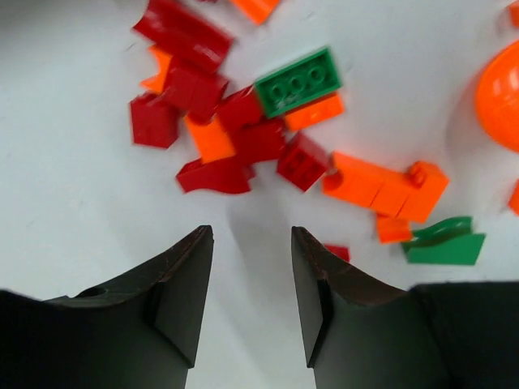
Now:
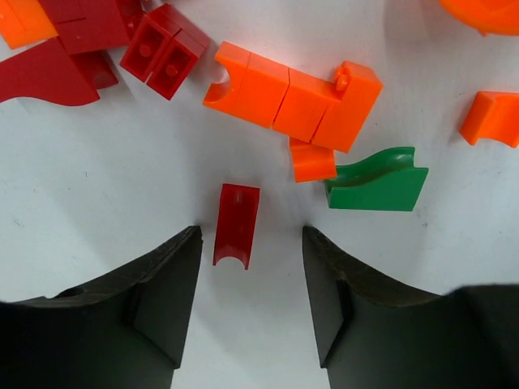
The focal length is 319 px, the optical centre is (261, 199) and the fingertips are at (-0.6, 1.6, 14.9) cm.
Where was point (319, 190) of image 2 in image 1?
[398, 249]
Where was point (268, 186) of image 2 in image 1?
[356, 245]
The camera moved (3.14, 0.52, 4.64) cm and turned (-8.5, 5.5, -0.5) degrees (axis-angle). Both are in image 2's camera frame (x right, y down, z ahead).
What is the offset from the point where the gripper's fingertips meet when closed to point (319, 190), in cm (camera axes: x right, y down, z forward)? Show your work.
Match in image 1: (398, 249)
Lens distortion: small
With the camera's turn undone = (398, 249) rotated by (8.5, -5.5, 0.5) degrees = (361, 201)
Shift in x = 361 - 319 = 42 px
Pixels from centre = 361 - 261 = 100 px
Depth = (focal length * move right - pixels from centre * move ahead) / shift = (319 * 3.14 - 100 * 4.64) / 42 = (1001.66 - 464) / 42 = 537.66 / 42 = 12.8 cm
Right of the camera = (x - centre x) * depth / focal length = (319 - 261) * 12.8 / 319 = 2.3 cm
Down from the camera = (y - centre y) * depth / focal length = (190 - 199) * 12.8 / 319 = -0.4 cm
From the fingertips = (right, down, depth) - fingertips = (2.3, -0.4, 12.8) - (-0.6, 1.6, 14.9) = (2.9, -2.0, -2.1) cm
Between the fingers? no
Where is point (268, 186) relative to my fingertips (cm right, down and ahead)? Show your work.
Match in image 1: (356, 245)
Lens distortion: small
With the camera's turn undone = (356, 245) rotated by (8.5, -5.5, 0.5) degrees = (322, 197)
Shift in x = 322 - 268 = 54 px
Pixels from centre = 322 - 261 = 61 px
Depth = (focal length * move right - pixels from centre * move ahead) / shift = (319 * 3.14 - 61 * 4.64) / 54 = (1001.66 - 283.04) / 54 = 718.62 / 54 = 13.3 cm
Right of the camera = (x - centre x) * depth / focal length = (268 - 261) * 13.3 / 319 = 0.3 cm
Down from the camera = (y - centre y) * depth / focal length = (186 - 199) * 13.3 / 319 = -0.5 cm
From the fingertips = (right, down, depth) - fingertips = (0.3, -0.5, 13.3) - (-0.6, 1.6, 14.9) = (0.9, -2.1, -1.6) cm
Between the fingers? no
